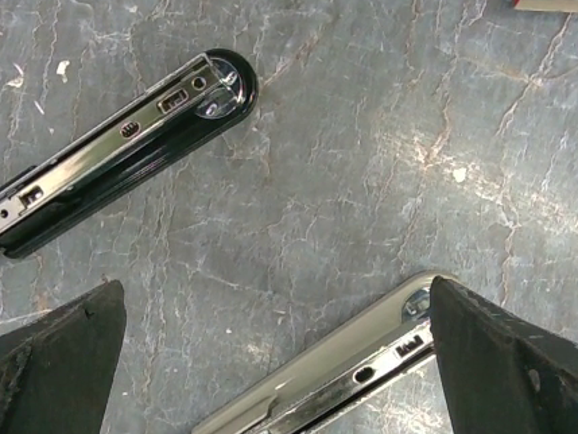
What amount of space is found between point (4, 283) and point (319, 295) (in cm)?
16.2

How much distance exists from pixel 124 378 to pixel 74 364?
0.166 metres

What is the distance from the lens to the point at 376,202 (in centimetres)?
25.8

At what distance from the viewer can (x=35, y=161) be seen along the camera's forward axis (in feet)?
0.873

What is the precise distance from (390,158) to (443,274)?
0.062m

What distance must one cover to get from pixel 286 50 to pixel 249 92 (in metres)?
0.028

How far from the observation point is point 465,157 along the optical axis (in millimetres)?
256

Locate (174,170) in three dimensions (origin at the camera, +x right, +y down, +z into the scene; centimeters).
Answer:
(-5.7, -2.3, 26.3)

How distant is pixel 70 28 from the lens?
0.866ft

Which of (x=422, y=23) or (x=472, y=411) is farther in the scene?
(x=422, y=23)

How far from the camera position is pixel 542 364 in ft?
0.285

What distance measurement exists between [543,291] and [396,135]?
10.4 centimetres

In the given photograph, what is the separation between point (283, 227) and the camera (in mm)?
261

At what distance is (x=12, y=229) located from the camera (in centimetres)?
24.3

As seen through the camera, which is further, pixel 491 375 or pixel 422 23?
pixel 422 23

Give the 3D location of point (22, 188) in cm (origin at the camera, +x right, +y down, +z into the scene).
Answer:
(-12.3, -1.3, 24.1)

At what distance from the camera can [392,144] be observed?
0.845ft

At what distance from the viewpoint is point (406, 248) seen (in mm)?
258

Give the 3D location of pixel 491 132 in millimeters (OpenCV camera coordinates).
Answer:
(97, -40, 255)

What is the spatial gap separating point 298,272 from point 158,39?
13.5cm
